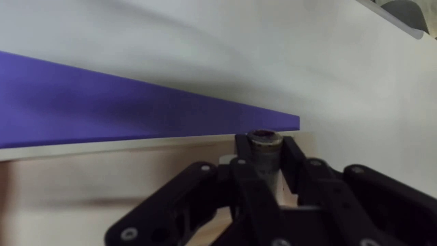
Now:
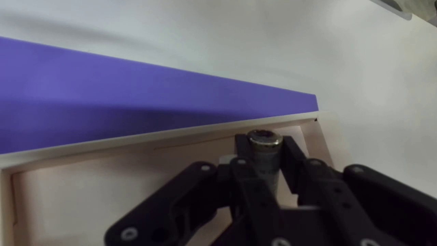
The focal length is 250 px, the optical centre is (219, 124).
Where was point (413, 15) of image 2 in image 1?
[424, 34]
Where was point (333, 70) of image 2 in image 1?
[324, 91]
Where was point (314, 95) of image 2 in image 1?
[298, 117]
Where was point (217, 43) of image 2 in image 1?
[207, 60]
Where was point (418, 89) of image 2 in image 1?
[410, 113]
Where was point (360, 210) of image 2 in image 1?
on the gripper
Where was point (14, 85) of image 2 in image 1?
[0, 97]
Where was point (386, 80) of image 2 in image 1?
[378, 104]
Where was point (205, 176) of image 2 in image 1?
on the gripper
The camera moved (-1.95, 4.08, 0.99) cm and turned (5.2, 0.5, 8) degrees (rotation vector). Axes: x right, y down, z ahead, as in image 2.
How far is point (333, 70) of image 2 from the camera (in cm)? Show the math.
Match in image 1: (324, 91)
Lens distortion: small
Corrected for the turn = (324, 91) rotated by (-5.2, -0.5, -8) degrees = (316, 100)
Shift in y = 100 − 70 = 30 px
Pixels from centre = 100 − 124 = -24 px
Depth = (focal length × move down − pixels from centre × move ahead) ÷ shift = (250 × 4.08 − (-24) × 0.99) ÷ 30 = (1020 − (-23.76)) ÷ 30 = 1043.76 ÷ 30 = 34.8 cm
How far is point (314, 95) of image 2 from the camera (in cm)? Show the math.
Match in image 1: (298, 117)
Lens distortion: small
Corrected for the turn = (298, 117) rotated by (-5.2, -0.5, -8) degrees = (295, 129)
Shift in y = 129 − 95 = 34 px
Pixels from centre = 129 − 124 = 5 px
Depth = (focal length × move down − pixels from centre × move ahead) ÷ shift = (250 × 4.08 − 5 × 0.99) ÷ 34 = (1020 − 4.95) ÷ 34 = 1015.05 ÷ 34 = 29.9 cm
